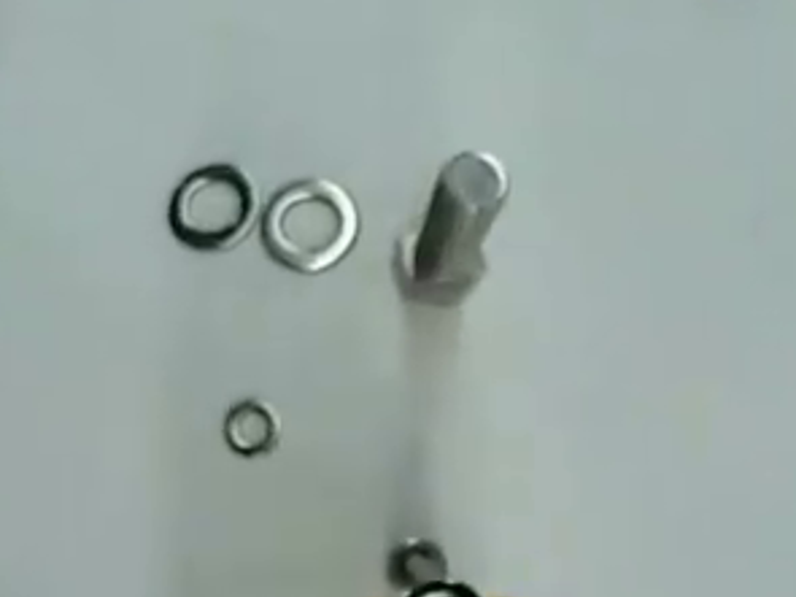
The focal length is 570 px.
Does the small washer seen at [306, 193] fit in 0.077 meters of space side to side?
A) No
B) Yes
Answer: B
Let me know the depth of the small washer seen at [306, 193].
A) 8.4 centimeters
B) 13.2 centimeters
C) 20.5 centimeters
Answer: C
